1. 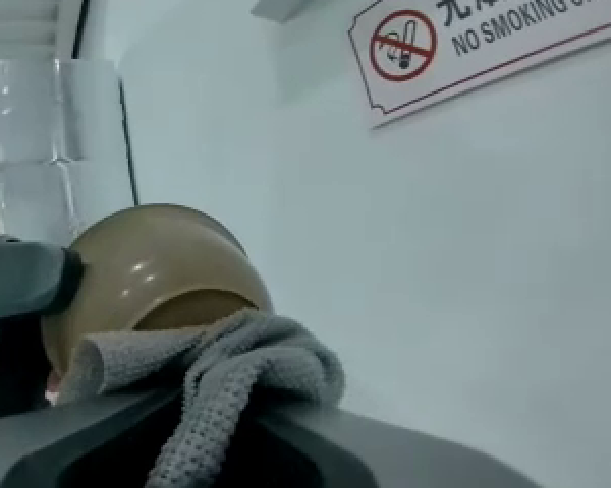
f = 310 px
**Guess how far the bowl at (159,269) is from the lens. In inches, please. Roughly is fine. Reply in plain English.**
The bowl at (159,269) sits 4 in from the camera.

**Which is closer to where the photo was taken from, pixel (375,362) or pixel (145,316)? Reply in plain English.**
Weighing pixel (375,362) against pixel (145,316) for camera distance, the nearer is pixel (145,316).

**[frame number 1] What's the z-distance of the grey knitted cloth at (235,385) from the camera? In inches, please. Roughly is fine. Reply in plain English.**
Looking through the camera, the grey knitted cloth at (235,385) is about 3 in away.

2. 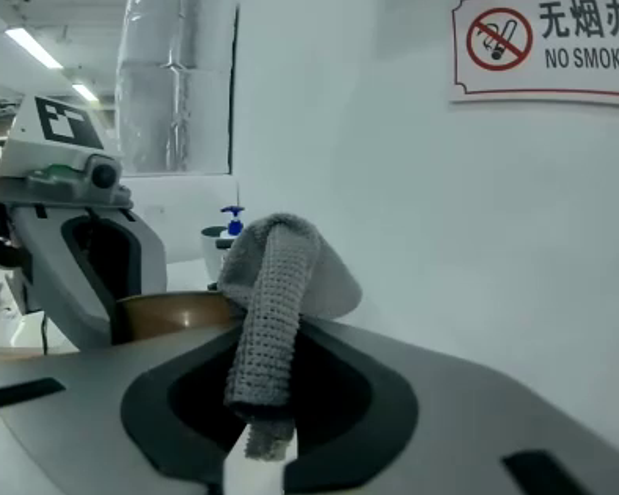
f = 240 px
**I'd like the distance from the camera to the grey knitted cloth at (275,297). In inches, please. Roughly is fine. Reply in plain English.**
The range from the camera to the grey knitted cloth at (275,297) is 4 in.

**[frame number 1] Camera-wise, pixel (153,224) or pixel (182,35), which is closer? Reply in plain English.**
When pixel (153,224) and pixel (182,35) are compared by distance to the camera, the closer is pixel (153,224).

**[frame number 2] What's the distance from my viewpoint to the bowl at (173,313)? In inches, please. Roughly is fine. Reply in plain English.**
Looking through the camera, the bowl at (173,313) is about 4 in away.

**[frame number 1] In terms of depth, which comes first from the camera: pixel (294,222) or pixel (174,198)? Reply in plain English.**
Between pixel (294,222) and pixel (174,198), the one closer to the camera is pixel (294,222).

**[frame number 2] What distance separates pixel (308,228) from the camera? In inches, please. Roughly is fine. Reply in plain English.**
The photo places pixel (308,228) at a depth of 4 in.

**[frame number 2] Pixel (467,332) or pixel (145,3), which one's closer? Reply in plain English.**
Of pixel (145,3) and pixel (467,332), the shallower in depth is pixel (467,332).

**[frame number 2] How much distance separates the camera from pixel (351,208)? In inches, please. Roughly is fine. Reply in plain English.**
Seen from the camera, pixel (351,208) lies at a depth of 14 in.

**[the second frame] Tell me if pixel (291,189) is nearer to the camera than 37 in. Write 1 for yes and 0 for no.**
1

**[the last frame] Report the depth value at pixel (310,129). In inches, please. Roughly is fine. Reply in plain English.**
The z-distance from the camera to pixel (310,129) is 15 in.

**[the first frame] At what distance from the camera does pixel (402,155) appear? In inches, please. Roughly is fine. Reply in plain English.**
The camera depth at pixel (402,155) is 11 in.

